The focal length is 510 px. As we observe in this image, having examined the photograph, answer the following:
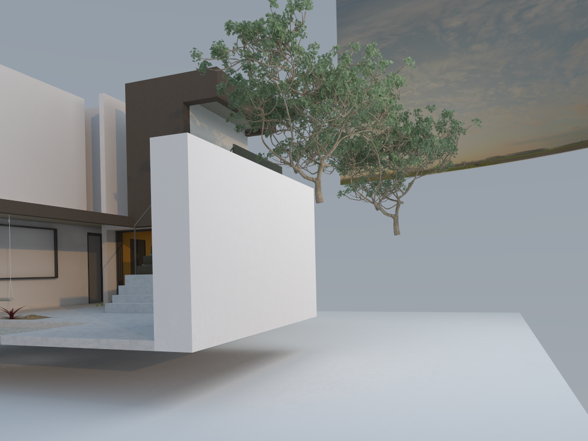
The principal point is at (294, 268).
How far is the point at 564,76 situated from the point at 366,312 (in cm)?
1100

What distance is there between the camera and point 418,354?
28.6 ft

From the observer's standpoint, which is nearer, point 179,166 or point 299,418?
point 299,418

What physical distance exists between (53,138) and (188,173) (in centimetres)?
972

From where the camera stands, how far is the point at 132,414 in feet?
17.7

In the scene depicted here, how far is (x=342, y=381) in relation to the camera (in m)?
6.76

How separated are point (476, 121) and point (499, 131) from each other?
4.52m

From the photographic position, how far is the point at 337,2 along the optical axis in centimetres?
2400

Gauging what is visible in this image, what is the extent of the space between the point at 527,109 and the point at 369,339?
1332cm

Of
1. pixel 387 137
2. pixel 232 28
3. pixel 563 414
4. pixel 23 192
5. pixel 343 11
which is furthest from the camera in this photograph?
pixel 343 11

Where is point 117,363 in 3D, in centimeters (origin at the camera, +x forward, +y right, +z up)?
(851, -296, -160)

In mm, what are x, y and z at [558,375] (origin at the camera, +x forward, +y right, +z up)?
(6836, 3566, -1441)

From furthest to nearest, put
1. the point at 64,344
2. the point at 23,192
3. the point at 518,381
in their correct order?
1. the point at 23,192
2. the point at 518,381
3. the point at 64,344

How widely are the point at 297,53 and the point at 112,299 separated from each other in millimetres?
5919

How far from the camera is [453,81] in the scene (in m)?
21.1

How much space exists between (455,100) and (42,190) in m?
16.2

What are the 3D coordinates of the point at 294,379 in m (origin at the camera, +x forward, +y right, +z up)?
(6.97, 0.00, -1.52)

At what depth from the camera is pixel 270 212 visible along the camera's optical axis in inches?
294

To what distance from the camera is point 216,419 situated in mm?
5149

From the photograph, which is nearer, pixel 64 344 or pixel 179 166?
pixel 179 166

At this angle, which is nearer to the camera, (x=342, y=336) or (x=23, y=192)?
(x=342, y=336)

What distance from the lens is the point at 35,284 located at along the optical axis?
12680 mm

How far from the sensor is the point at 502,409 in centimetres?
526
